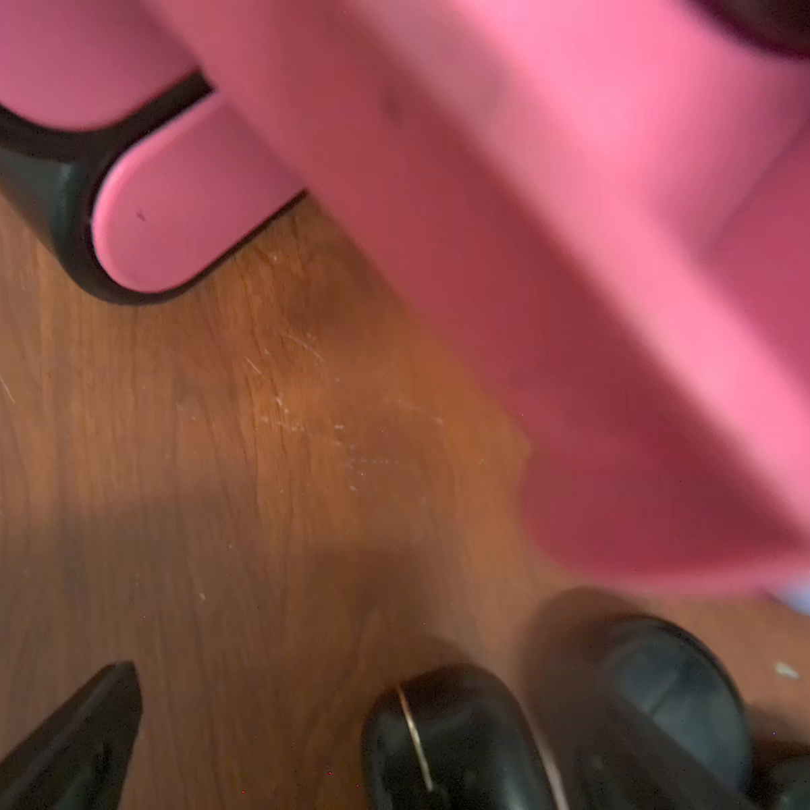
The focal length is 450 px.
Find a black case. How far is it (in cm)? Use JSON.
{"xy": [442, 744], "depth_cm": 11.6}
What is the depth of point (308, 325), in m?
0.175
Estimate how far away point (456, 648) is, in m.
0.141
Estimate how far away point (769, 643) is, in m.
0.143
